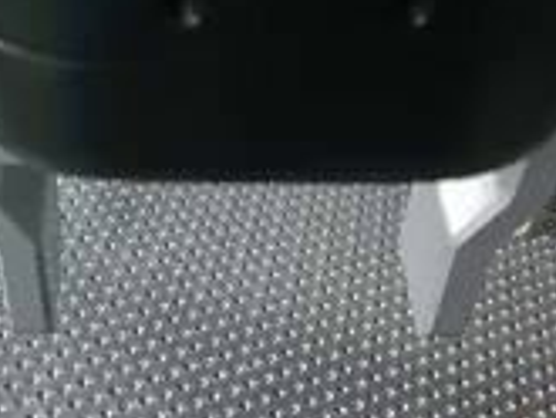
How much more depth does the surface at (109,274) have than the surface at (15,406)?
Options: 24.8cm | 11.9cm
11.9cm

Which is closer: the surface at (18,355), the surface at (547,261)?
Options: the surface at (547,261) | the surface at (18,355)
the surface at (18,355)

How far into the scene is the surface at (166,234), counting from the camera?
Options: 26.1cm | 44.5cm | 76.1cm
76.1cm

Give me the range from the camera to the surface at (99,267).
Options: 70.9cm | 37.6cm
70.9cm

